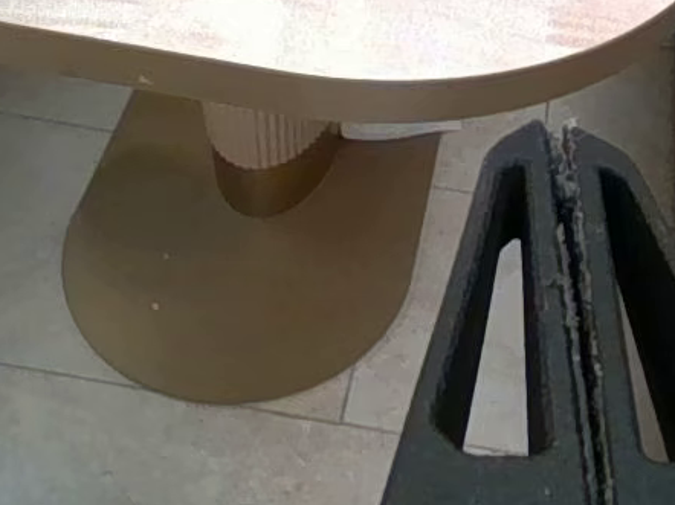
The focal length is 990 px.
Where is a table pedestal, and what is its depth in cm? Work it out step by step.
Location: (246, 220)
Edges: (68, 231), (408, 282)
Span in pixels = √((408 − 68)² + (282 − 231)²) = 344 px
Physical span ≈ 38.6 cm
Depth = focal length × physical span ÷ span in pixels = 990 × 38.6 ÷ 344 = 111.1 cm
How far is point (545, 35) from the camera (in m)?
0.33
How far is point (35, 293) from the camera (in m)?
1.06
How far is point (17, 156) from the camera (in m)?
1.16
